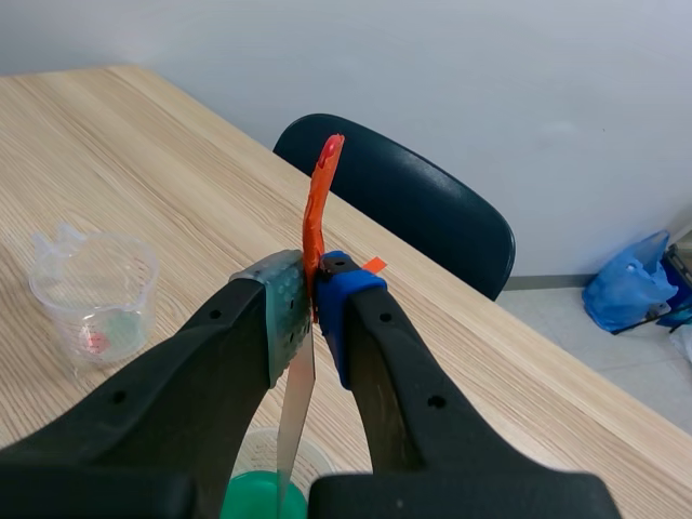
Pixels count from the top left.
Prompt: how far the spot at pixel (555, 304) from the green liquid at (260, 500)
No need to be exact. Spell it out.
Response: one hundred seventy-four centimetres

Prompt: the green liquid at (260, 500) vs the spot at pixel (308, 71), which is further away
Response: the spot at pixel (308, 71)

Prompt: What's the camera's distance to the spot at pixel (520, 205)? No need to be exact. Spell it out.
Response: one hundred thirty-nine centimetres

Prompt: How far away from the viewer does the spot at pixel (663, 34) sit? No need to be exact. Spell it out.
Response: one hundred six centimetres

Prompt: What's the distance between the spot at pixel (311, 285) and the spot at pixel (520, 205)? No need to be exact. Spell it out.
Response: one hundred forty centimetres

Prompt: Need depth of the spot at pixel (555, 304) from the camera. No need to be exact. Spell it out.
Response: one hundred seventy-eight centimetres

